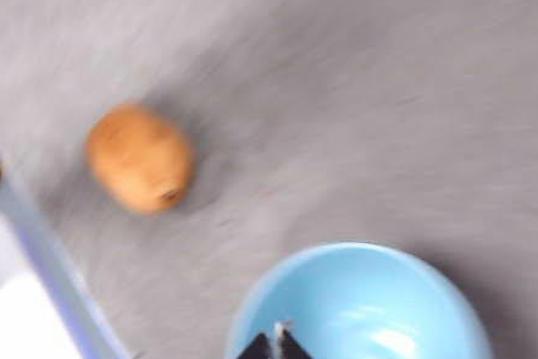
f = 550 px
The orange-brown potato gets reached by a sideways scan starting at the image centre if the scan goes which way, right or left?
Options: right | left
left
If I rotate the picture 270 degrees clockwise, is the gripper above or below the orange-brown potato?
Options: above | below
above
